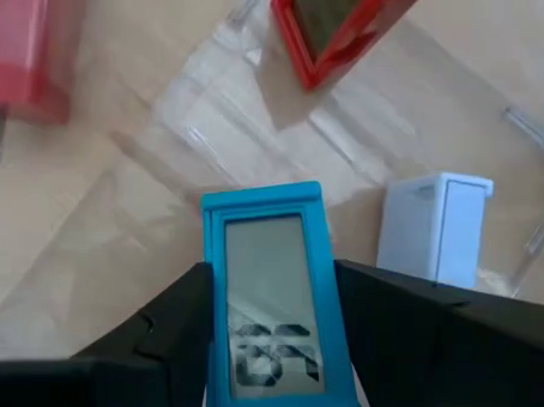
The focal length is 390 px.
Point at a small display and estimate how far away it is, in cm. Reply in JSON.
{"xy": [274, 352], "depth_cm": 8.9}
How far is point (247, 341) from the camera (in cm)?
9.0
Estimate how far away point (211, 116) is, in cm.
14.1
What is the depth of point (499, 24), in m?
0.149
